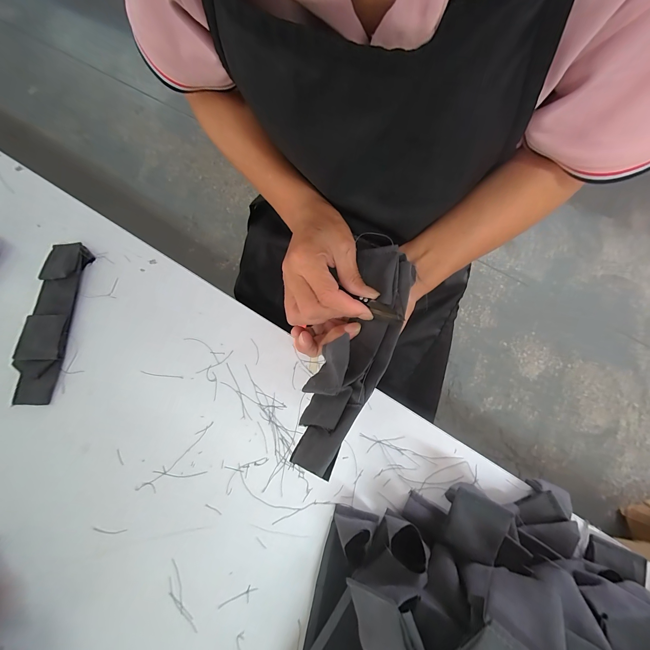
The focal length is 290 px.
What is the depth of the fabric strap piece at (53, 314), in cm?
34.3
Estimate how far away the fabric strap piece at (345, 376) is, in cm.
23.2
